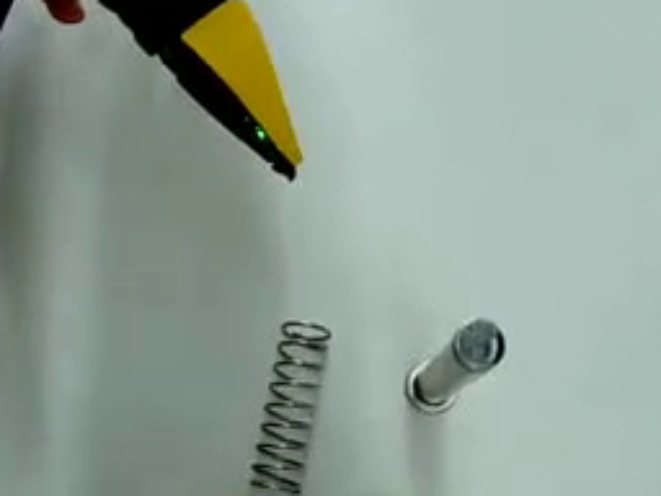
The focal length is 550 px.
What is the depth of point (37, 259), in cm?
18.2
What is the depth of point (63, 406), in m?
0.16
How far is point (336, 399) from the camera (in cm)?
16.2
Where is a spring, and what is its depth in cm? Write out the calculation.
Pixel: (300, 352)
Opposite edges: (273, 493), (307, 323)
Size in pixels = sqrt((307 - 273)**2 + (493 - 323)**2) = 173 px
Real size ~ 5.4 cm
Depth = focal length * real size / size in pixels = 550 * 5.4 / 173 = 17.2 cm
